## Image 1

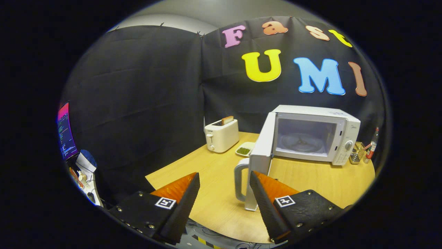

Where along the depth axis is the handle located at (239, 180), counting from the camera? 21.3 centimetres
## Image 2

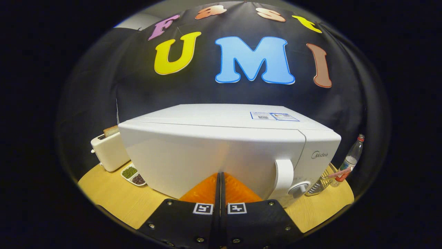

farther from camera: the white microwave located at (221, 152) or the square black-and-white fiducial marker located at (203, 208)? The white microwave
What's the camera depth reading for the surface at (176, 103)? 54.2 centimetres
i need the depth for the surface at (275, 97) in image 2 44.3 centimetres
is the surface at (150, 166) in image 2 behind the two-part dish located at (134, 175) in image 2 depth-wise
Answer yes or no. No
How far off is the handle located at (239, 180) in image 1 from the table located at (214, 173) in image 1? 26.6 centimetres
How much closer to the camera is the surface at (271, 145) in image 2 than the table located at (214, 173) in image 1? 33.9 centimetres
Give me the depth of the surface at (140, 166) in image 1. 66.0 centimetres
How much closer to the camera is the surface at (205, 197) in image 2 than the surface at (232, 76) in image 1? 79.8 centimetres
